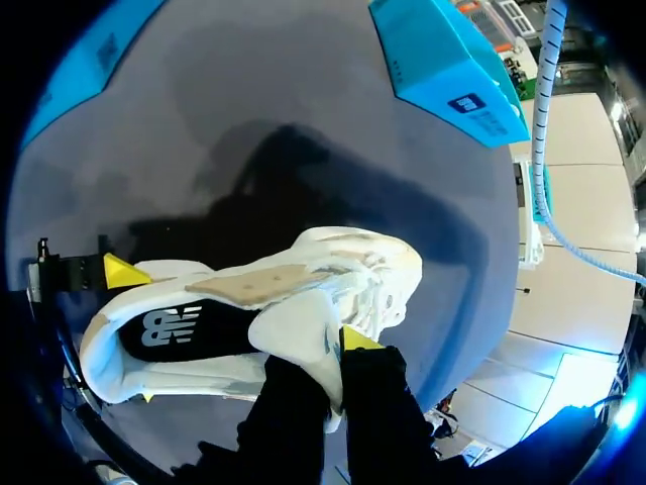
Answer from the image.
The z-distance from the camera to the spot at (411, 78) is 8.5 inches.
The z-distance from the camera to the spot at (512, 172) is 21.5 inches.
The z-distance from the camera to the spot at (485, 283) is 16.6 inches.
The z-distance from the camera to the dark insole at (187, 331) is 4.9 inches.
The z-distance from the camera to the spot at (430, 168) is 11.5 inches.
